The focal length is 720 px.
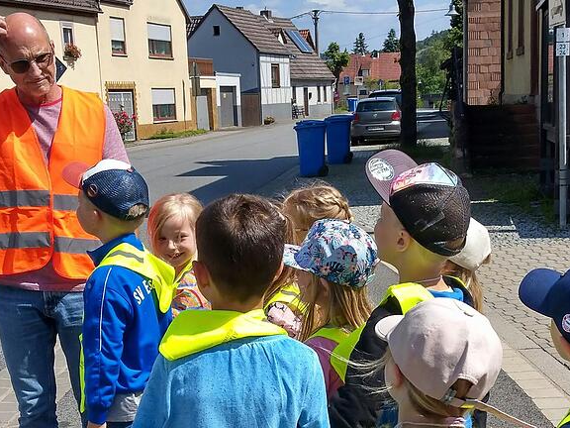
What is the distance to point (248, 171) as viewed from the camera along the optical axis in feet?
56.3

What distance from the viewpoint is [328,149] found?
57.5ft

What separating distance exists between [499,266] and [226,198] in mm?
5660

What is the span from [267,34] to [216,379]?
5215 cm

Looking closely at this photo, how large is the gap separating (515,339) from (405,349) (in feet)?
12.2

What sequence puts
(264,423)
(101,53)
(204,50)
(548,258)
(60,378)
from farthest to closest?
(204,50) > (101,53) > (548,258) > (60,378) > (264,423)

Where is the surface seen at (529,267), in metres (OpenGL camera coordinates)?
(2.38, -0.52, -6.90)

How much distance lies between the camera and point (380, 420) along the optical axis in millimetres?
2136

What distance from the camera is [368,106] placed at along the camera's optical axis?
23.1 m

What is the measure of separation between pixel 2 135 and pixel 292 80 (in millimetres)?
53143

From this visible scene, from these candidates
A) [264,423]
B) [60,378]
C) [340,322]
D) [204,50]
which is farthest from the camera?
[204,50]

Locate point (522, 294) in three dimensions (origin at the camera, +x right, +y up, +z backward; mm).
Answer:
(722, -246, -2160)

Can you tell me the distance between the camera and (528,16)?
1372 cm

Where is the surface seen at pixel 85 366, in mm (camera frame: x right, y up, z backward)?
(-699, -533, -2537)

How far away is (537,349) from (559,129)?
4331mm

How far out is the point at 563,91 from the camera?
809 centimetres

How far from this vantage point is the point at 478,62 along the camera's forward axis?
1939 centimetres

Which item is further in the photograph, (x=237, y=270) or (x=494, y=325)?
(x=494, y=325)

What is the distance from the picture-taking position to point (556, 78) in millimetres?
8981

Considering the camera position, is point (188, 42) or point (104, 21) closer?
point (104, 21)

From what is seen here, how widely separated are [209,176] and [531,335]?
11674 mm

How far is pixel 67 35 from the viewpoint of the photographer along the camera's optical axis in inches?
1096

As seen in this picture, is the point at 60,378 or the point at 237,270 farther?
the point at 60,378
